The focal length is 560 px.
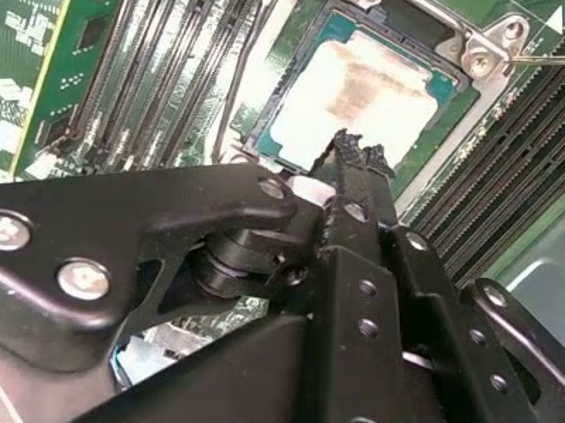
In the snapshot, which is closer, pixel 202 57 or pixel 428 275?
pixel 428 275

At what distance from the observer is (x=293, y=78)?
0.173 meters

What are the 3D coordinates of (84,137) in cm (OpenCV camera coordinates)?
(-6.6, -2.5, 19.0)

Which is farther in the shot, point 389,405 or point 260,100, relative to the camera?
point 260,100

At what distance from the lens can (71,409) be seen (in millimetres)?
65

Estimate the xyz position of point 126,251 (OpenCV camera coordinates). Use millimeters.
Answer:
(-21, 6, 79)

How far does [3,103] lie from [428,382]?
0.167 meters

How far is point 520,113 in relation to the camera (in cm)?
17.7

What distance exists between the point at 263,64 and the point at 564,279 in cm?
12.8

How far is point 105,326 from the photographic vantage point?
0.222ft

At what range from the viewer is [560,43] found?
0.166 meters

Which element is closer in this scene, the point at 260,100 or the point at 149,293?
the point at 149,293

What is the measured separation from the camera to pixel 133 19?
16.7 centimetres

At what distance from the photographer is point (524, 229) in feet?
0.676

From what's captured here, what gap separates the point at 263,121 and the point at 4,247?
12.3 centimetres

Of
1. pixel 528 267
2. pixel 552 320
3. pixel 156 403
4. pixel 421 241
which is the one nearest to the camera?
pixel 156 403

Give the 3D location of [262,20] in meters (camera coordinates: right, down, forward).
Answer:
(-0.006, -0.057, 0.167)

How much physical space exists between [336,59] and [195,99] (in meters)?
0.048

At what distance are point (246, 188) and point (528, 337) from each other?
2.47 inches

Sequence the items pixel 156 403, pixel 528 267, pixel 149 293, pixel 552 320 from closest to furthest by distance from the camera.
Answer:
pixel 156 403, pixel 149 293, pixel 552 320, pixel 528 267

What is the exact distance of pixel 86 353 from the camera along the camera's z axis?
68 millimetres

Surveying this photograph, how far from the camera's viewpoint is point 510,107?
0.180 m

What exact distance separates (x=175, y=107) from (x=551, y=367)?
0.134 m
